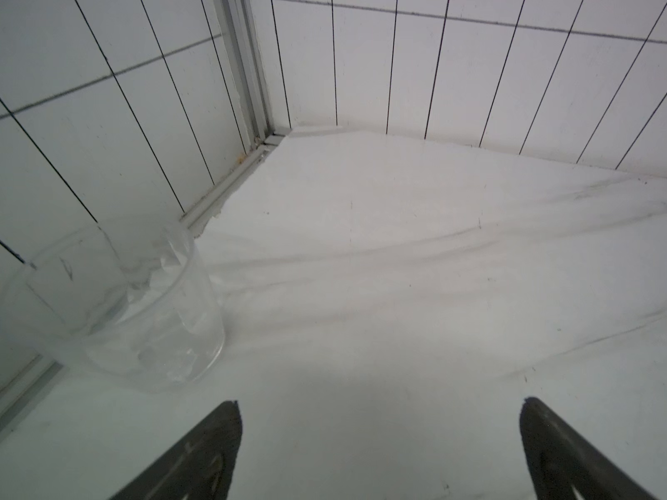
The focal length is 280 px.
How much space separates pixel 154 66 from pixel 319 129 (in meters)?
0.18

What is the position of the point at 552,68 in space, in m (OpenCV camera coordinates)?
(0.255, -0.198, 0.292)

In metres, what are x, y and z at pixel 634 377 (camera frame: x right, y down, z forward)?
(0.187, 0.075, 0.148)

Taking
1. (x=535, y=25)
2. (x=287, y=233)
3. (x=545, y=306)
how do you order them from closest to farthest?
(x=545, y=306), (x=287, y=233), (x=535, y=25)

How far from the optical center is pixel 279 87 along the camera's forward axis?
16.69 inches

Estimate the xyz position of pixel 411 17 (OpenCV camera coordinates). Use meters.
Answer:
(0.092, -0.252, 0.315)

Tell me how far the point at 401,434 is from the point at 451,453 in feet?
0.09

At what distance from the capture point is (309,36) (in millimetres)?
367

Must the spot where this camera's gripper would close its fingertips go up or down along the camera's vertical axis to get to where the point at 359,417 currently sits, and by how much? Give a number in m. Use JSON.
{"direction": "down", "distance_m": 0.033}

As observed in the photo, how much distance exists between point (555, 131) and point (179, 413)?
46.4 cm

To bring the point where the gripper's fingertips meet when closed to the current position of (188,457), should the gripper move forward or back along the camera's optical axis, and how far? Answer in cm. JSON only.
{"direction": "back", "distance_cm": 1.7}

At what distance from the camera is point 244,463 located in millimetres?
142

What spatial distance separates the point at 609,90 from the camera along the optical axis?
284 millimetres

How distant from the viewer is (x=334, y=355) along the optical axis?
0.570 feet

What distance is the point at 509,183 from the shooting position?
279mm

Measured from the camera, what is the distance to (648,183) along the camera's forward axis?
268mm

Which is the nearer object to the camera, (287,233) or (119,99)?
(287,233)

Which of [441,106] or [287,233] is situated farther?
[441,106]

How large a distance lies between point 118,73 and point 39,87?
0.201 ft

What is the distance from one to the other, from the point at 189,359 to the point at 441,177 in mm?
266

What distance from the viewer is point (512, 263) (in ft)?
0.69

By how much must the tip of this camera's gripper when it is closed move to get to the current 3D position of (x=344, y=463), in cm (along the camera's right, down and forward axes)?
(-0.8, 4.7, 4.3)

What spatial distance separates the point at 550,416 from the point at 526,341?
11.7 centimetres

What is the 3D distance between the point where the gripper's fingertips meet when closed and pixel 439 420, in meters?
0.08

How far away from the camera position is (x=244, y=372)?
17.0cm

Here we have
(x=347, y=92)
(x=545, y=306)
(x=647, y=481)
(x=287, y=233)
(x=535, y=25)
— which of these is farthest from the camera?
(x=347, y=92)

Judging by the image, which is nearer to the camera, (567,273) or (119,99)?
(567,273)
